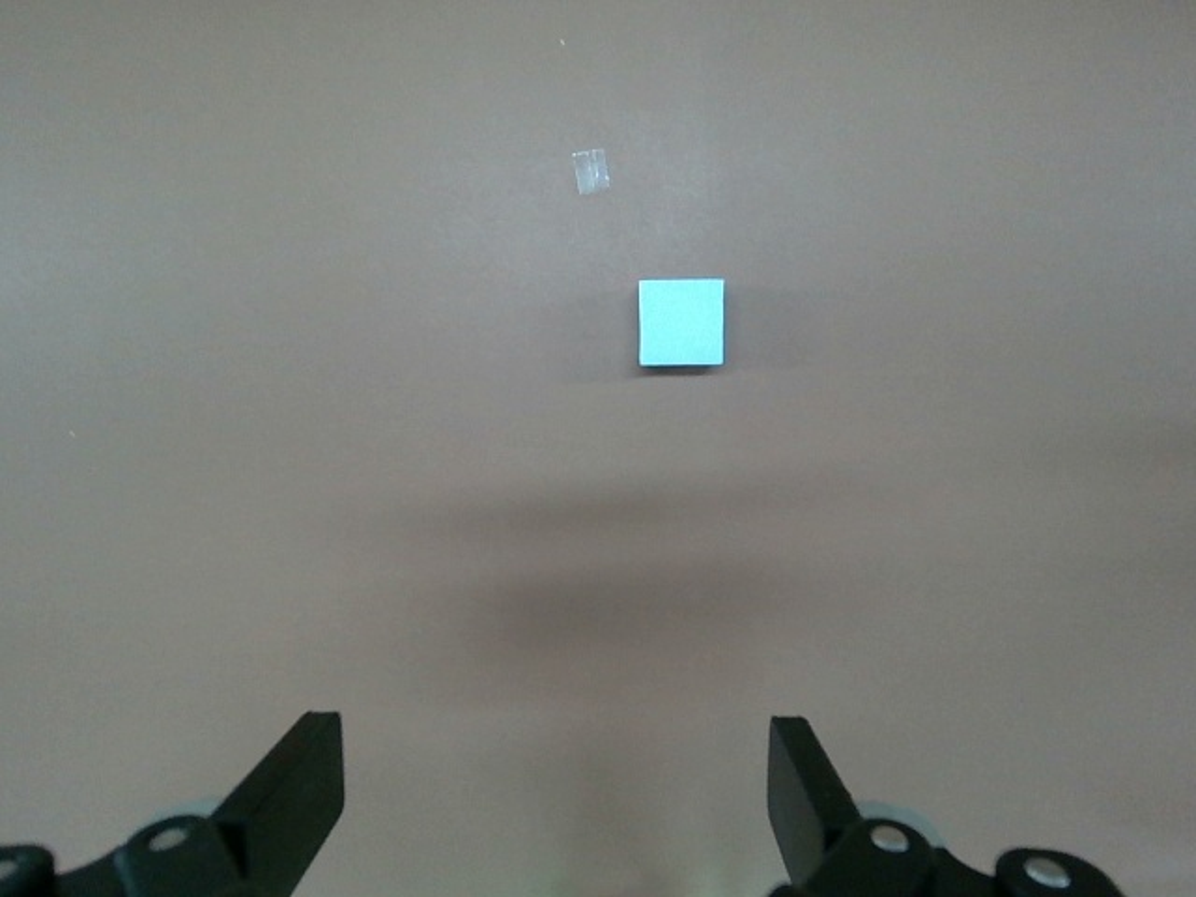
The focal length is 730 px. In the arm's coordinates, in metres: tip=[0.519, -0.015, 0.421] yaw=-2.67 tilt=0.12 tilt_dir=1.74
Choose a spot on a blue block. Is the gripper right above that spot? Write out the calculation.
Blue block: pixel (679, 309)
Where the gripper would land: (610, 425)
Offset right in the picture ≈ 0.053 m
Offset up in the picture ≈ 0.089 m
Picture right, in the arm's axes = (cos(yaw), sin(yaw)) = (cos(-2.67), sin(-2.67)) = (-0.891, -0.454)
Picture up, in the arm's axes = (-sin(yaw), cos(yaw)) = (0.454, -0.891)
Move = offset right × picture right + offset up × picture up = 0.053 × (-0.891, -0.454) + 0.089 × (0.454, -0.891) = (-0.007, -0.103) m
New position = tip + move = (0.519, -0.015) + (-0.007, -0.103) = (0.512, -0.118) m
Length of the move = √((-0.007)² + (-0.103)²) = 0.103 m
Lined up (within 0.02 m)? 0.103 ≥ 0.02, so no
